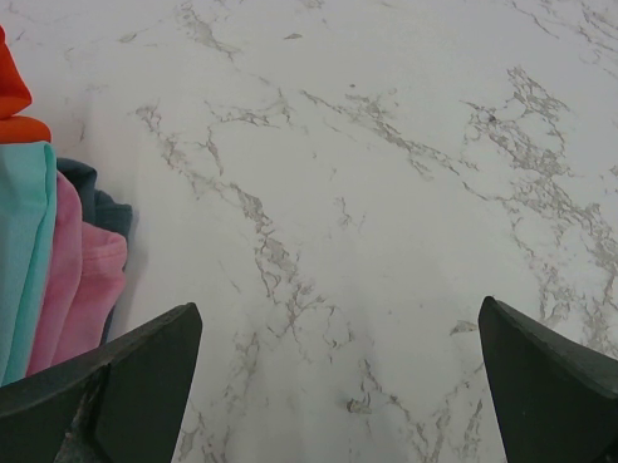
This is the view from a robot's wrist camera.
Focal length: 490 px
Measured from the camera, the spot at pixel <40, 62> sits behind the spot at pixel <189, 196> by 6.1 cm.
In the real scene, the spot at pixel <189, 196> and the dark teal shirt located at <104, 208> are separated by 4.3 cm, point to point.
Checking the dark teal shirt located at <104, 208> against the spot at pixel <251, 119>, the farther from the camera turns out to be the spot at pixel <251, 119>.
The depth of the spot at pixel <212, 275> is 24.4 cm.
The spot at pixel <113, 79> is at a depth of 32.2 cm.
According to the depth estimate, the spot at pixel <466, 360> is 21.6 cm from the camera.
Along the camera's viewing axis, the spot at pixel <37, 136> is 22.4 cm out.
